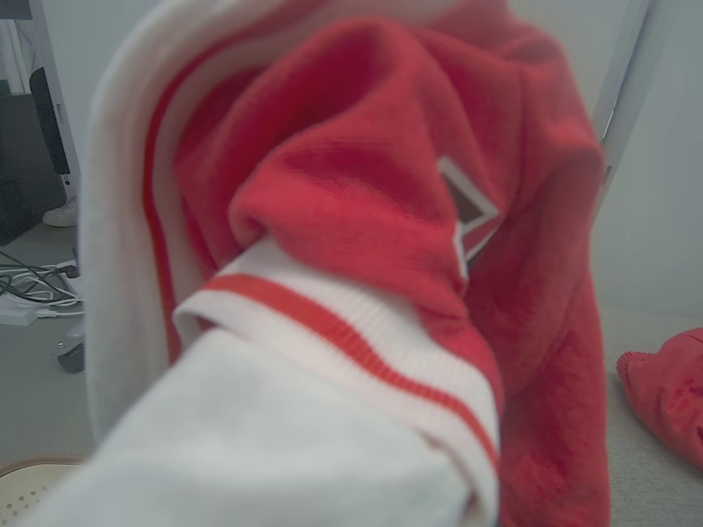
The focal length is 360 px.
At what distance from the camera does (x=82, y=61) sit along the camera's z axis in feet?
2.042

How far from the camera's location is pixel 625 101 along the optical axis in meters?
0.561

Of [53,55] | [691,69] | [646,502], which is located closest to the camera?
[646,502]

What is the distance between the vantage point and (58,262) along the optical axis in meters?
1.153

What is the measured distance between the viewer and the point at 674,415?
22.9 centimetres

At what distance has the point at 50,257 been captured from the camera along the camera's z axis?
1.173 metres

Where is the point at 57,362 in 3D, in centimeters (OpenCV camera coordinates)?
(-61.8, 20.9, 76.5)

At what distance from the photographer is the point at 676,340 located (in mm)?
262

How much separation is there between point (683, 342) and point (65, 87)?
93.8 centimetres

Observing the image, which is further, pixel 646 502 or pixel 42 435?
pixel 42 435

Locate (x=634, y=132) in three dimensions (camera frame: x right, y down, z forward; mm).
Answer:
(480, -222, 579)

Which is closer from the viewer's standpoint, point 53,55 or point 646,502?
point 646,502

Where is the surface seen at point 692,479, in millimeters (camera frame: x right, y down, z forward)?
(225, 143, 219)

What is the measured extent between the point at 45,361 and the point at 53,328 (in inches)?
5.13

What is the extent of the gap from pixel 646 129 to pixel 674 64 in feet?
0.332

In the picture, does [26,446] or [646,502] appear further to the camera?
[26,446]

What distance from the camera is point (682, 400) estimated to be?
23.3 centimetres

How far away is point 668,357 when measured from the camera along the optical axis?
255 millimetres

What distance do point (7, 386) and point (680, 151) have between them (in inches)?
51.42

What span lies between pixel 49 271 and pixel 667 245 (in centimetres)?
151.3

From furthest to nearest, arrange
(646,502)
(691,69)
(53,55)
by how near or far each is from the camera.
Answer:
(53,55)
(691,69)
(646,502)

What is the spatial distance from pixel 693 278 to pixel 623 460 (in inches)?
26.68

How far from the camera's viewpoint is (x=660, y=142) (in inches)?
22.79
